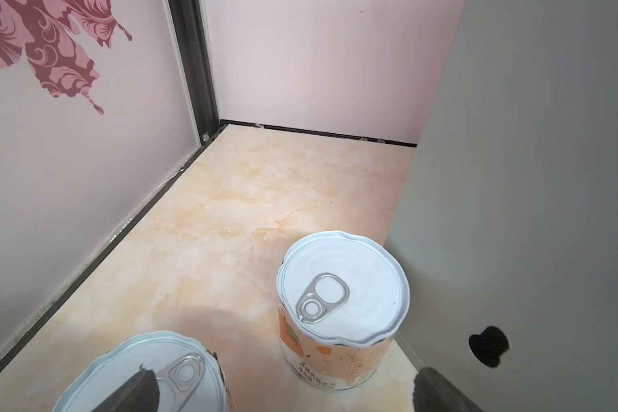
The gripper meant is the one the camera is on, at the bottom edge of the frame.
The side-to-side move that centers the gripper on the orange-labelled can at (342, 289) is 4 cm right.
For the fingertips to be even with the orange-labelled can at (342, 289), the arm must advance 6 cm.
